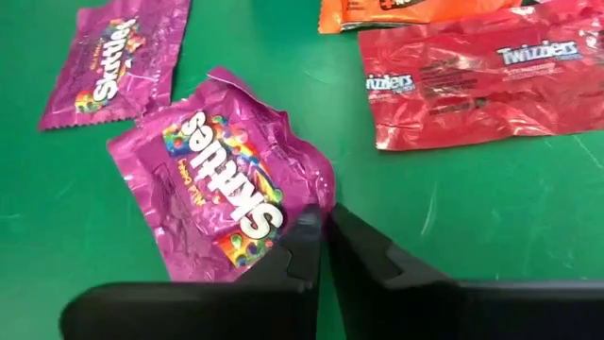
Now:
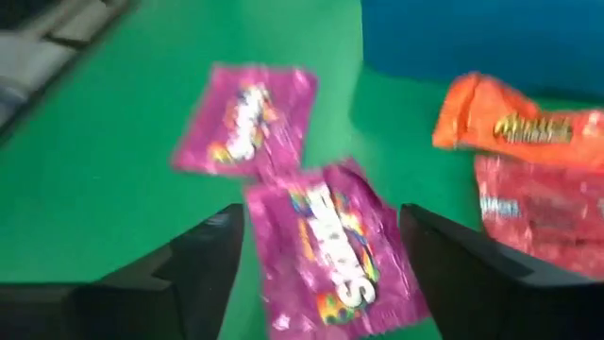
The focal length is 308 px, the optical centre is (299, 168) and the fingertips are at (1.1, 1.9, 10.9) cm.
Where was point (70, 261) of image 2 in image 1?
out of view
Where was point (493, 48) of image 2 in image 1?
out of view
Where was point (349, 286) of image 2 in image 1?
[252, 217]
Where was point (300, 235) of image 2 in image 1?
[182, 179]
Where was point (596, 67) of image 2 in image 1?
out of view
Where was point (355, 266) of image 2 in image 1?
[252, 194]
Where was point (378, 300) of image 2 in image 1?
[287, 221]
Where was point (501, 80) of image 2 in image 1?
out of view
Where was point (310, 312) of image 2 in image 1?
[217, 260]
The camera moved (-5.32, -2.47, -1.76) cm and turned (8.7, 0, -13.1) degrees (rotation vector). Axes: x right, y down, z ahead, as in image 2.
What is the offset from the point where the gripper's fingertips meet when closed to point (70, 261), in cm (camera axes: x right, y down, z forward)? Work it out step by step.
In image 1: out of view, so can't triangulate
Depth ≈ 15.0 cm
Right of the camera ≈ -11.3 cm
Down from the camera ≈ 4.6 cm
Offset = (right, down, depth) − fingertips = (-11.3, 4.6, 15.0) − (1.1, 1.9, 10.9) = (-12.4, 2.7, 4.1) cm
Between the fingers? no
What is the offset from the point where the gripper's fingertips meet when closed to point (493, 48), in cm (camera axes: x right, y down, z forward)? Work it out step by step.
In image 1: out of view, so can't triangulate
Depth ≈ 16.3 cm
Right of the camera = (x − centre x) × depth ÷ focal length = (493 − 299) × 16.3 ÷ 308 = 10.3 cm
Down from the camera = (y − centre y) × depth ÷ focal length = (48 − 168) × 16.3 ÷ 308 = -6.4 cm
Offset = (right, down, depth) − fingertips = (10.3, -6.4, 16.3) − (1.1, 1.9, 10.9) = (9.2, -8.3, 5.4) cm
Between the fingers? no
